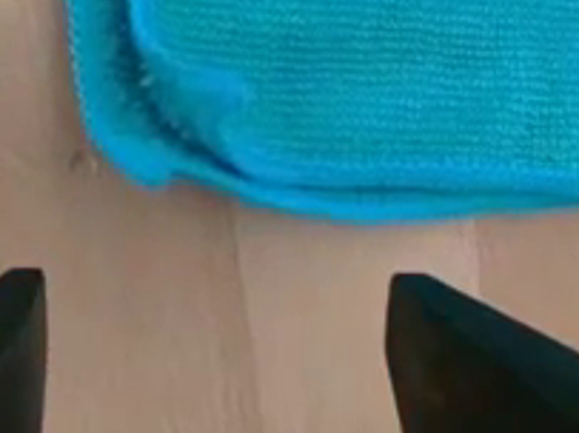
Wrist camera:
Prompt: Camera-to-surface at column 78, row 175 range (centimeters)?
Response: about 15.5 centimeters

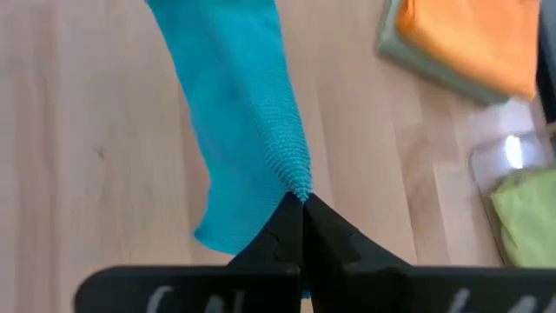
Prompt: Camera-to-surface at column 38, row 248 range (centimeters)?
Response: about 20.9 centimeters

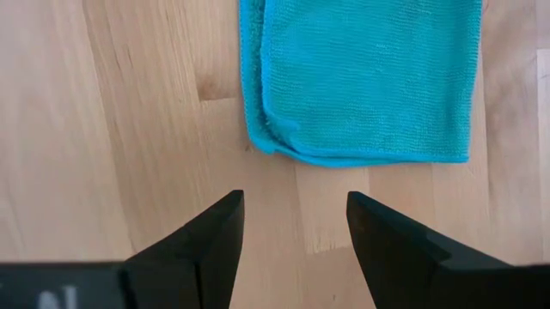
Prompt: Camera-to-surface at column 35, row 227 range (centimeters)?
Response: about 13.7 centimeters

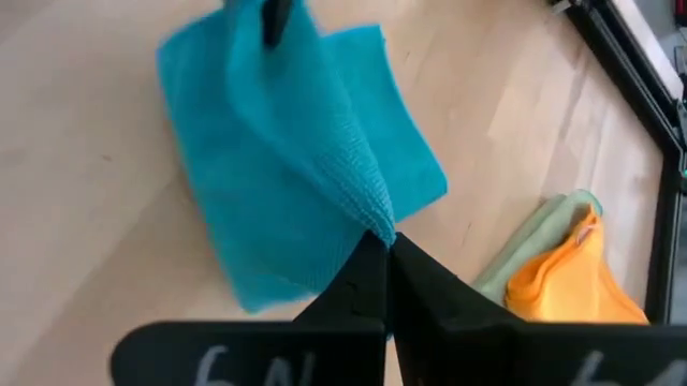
Prompt: Camera-to-surface at column 164, row 123 range (centimeters)?
Response: about 18.9 centimeters

